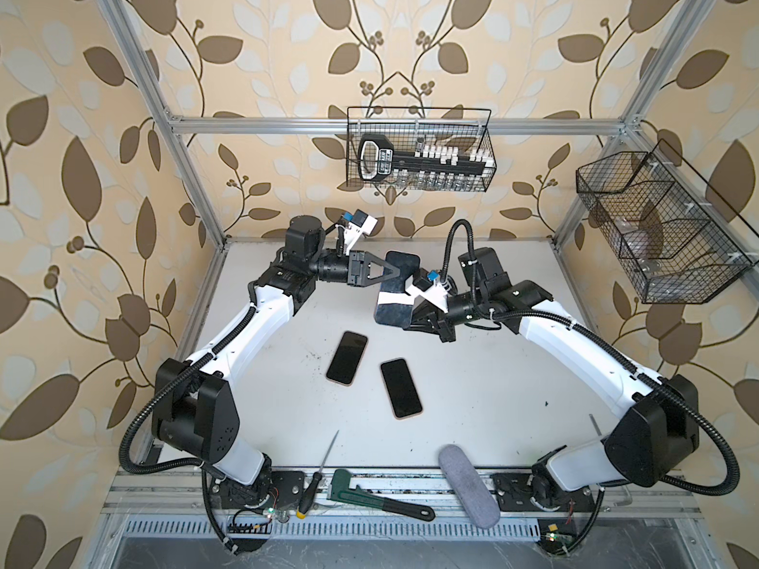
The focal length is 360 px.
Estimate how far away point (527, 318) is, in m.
0.541
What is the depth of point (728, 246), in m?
0.640
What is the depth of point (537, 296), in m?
0.572
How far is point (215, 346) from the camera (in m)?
0.472
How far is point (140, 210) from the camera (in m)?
0.853
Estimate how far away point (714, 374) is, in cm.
70.8
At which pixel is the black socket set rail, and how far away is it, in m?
(378, 160), 0.852 m
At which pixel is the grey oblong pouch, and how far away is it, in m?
(452, 459), 0.765 m
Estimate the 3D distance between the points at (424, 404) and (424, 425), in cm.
4.8
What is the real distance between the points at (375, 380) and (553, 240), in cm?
81.7
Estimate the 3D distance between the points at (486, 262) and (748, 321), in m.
0.491
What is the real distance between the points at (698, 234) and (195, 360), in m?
0.925
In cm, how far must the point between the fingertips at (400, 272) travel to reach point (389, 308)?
7.2
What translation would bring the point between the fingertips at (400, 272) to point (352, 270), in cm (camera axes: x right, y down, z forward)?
-9.0, -0.4, -4.7
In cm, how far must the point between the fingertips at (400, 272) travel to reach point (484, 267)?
15.6
